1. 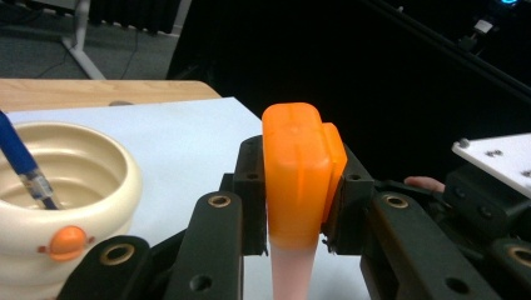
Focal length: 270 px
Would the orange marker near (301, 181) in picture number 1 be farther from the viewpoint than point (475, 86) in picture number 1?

No

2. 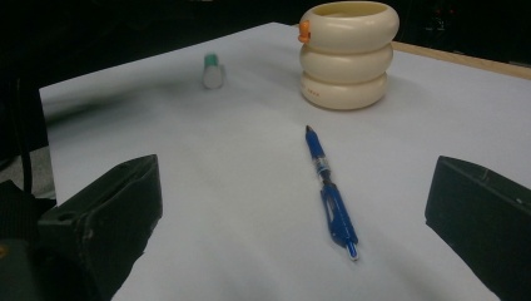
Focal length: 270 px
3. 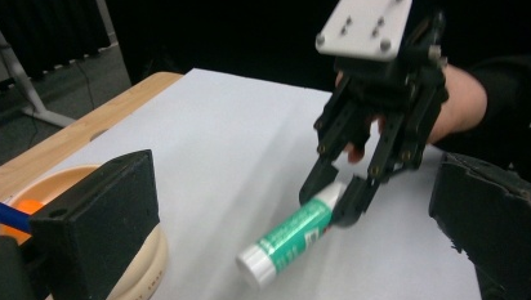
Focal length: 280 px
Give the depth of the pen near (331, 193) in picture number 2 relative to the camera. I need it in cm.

~20.5 centimetres

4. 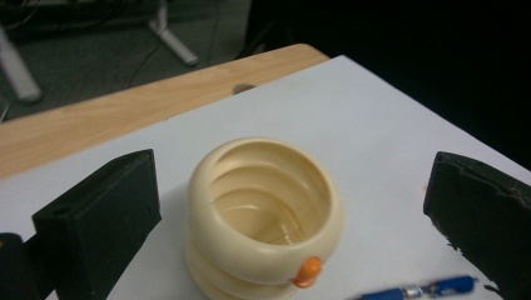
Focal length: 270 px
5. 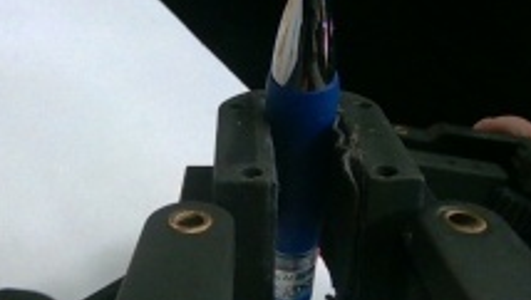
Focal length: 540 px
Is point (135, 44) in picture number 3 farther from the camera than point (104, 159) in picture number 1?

Yes

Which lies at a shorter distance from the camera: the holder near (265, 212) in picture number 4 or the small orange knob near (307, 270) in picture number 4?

The small orange knob

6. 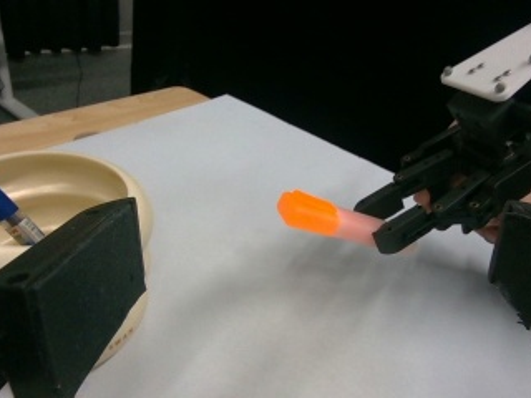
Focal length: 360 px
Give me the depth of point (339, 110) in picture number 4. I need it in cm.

~42.3 centimetres

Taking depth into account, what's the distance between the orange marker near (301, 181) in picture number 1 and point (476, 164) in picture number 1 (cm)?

~16.0 centimetres

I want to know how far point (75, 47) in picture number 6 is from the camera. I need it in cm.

~220.3 centimetres

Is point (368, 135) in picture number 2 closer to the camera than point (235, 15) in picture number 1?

Yes

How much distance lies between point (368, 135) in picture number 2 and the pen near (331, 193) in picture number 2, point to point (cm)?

~10.1 centimetres

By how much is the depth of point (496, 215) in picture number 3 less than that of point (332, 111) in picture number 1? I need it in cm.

109.5 centimetres

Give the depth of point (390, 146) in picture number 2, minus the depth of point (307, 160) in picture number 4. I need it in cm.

6.0 centimetres

